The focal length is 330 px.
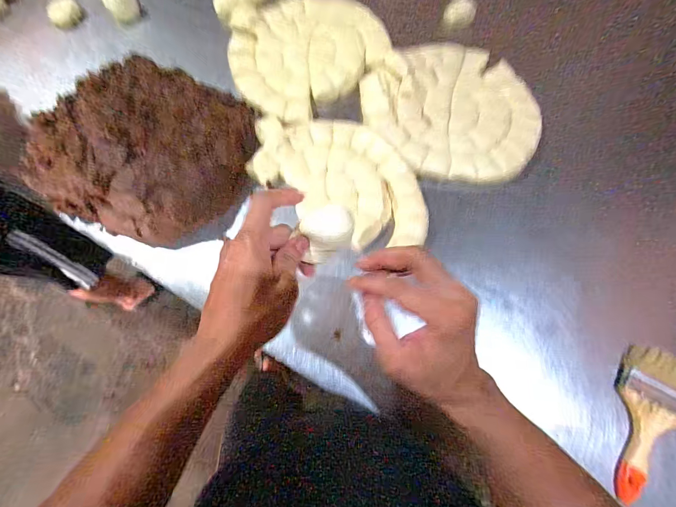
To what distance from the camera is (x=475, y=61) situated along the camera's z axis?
676mm

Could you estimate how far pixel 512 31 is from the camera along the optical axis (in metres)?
0.663

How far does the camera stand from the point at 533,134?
1.994 feet

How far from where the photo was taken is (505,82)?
2.151ft

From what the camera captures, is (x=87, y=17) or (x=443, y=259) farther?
(x=87, y=17)

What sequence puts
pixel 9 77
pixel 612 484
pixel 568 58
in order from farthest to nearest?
pixel 9 77, pixel 568 58, pixel 612 484

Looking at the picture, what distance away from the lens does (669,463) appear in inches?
18.84

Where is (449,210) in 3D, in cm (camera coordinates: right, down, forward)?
(19.9, -7.7, 59.2)

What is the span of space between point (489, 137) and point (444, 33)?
31.1 cm

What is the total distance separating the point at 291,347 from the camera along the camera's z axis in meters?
0.523

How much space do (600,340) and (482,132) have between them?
1.301 feet

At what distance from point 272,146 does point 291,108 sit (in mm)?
95

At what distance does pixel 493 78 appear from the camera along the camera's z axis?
0.660 meters

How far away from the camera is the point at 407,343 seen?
0.794 feet

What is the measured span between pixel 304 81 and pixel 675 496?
0.892m

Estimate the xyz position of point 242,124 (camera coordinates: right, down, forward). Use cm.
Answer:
(-17.5, -23.6, 60.6)

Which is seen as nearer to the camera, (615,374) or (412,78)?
(615,374)

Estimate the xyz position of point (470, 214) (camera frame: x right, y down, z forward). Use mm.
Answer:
(232, -68, 582)

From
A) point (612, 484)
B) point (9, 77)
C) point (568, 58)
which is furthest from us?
point (9, 77)

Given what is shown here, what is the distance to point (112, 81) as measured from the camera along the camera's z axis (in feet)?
1.790

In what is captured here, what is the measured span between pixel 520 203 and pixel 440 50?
379 mm

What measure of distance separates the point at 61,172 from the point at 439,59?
706 millimetres

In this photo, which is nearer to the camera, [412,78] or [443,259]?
[443,259]
